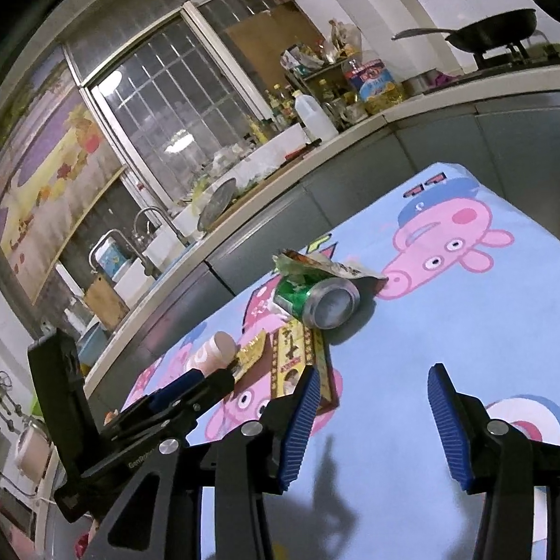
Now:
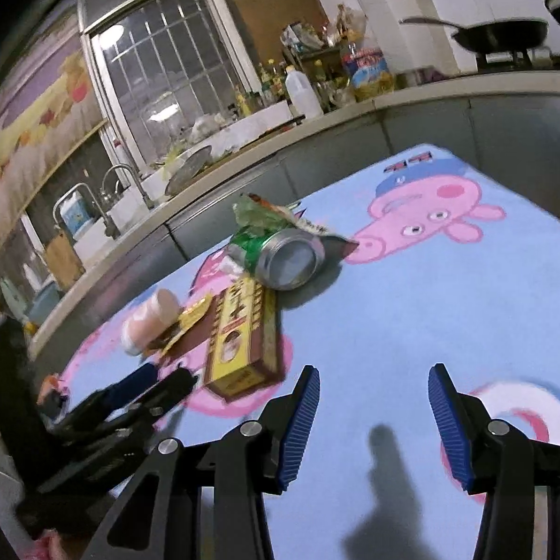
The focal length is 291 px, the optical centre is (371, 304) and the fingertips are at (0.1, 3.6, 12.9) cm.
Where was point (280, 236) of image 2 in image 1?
[320, 287]
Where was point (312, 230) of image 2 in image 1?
[346, 274]
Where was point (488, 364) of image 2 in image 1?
[497, 384]
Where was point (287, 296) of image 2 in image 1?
[331, 333]
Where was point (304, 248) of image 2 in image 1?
[342, 294]
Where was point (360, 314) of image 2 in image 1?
[393, 347]
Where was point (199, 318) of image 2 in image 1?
[258, 357]
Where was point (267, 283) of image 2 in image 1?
[313, 325]
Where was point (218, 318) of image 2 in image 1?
[276, 358]
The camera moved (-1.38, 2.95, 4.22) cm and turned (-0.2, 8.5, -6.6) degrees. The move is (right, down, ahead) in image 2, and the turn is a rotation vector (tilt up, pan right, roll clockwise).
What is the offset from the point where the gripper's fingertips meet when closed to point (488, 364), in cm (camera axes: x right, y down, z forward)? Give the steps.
In image 1: (497, 384)
Lens distortion: too large to triangulate
Depth ≈ 15.0 cm
Right of the camera ≈ 6.5 cm
Down from the camera ≈ 3.3 cm
From the fingertips = (right, down, depth) - fingertips = (6.5, 3.3, 15.0) - (0.1, 3.6, 12.9) = (6.4, -0.3, 2.1) cm
Between the fingers? no
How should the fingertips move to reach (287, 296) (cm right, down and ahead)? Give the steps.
In image 1: (331, 333)
Lens distortion: small
With the camera's turn undone = (331, 333) rotated by (0.2, -8.5, 6.6) degrees = (283, 325)
Shift in y = 325 - 296 = 29 px
Pixels from centre = 325 - 304 = 21 px
Depth = (focal length × move down - pixels from centre × move ahead) / shift = (291 × 2.95 - 21 × 4.22) / 29 = (858.45 - 88.62) / 29 = 769.83 / 29 = 26.5 cm
Right of the camera ≈ -8.0 cm
Down from the camera ≈ -0.8 cm
From the fingertips = (right, down, depth) - fingertips = (-8.0, -0.8, 26.5) - (0.1, 3.6, 12.9) = (-8.1, -4.4, 13.6) cm
Between the fingers? no
